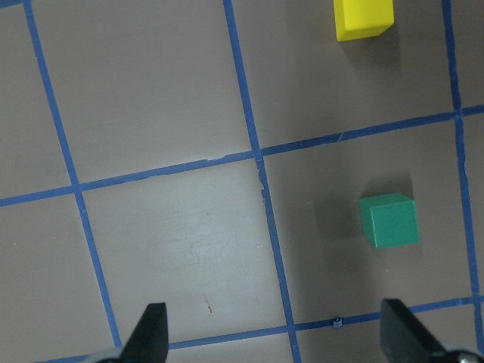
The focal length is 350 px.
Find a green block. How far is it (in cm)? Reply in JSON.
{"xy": [389, 215], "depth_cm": 38.8}
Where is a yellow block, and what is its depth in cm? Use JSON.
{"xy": [358, 18], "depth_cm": 35.7}
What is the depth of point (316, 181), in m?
0.435
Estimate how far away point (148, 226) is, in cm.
45.7
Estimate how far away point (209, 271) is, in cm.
46.2
